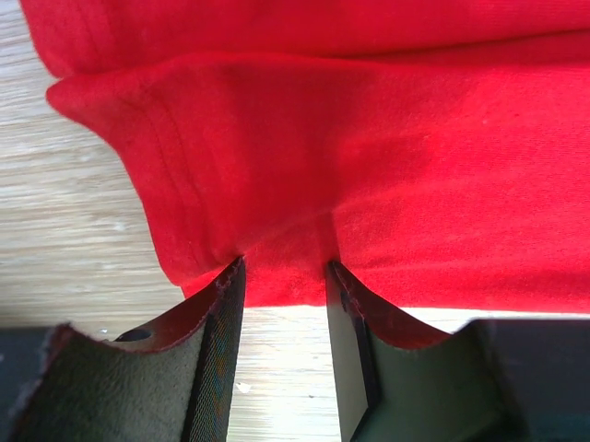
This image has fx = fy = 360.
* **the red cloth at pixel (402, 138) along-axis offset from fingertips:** 0.4 in
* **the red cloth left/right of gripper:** right
